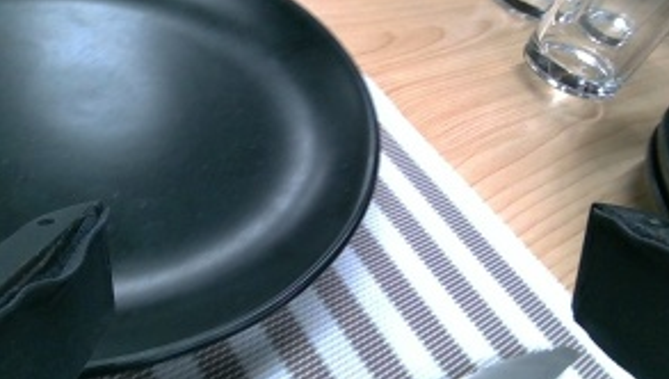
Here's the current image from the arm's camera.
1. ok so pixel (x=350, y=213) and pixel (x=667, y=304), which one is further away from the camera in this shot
pixel (x=350, y=213)
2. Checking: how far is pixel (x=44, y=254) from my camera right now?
approx. 6.9 cm
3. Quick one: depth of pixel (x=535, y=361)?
approx. 17.3 cm
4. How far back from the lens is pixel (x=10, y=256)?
approx. 6.6 cm
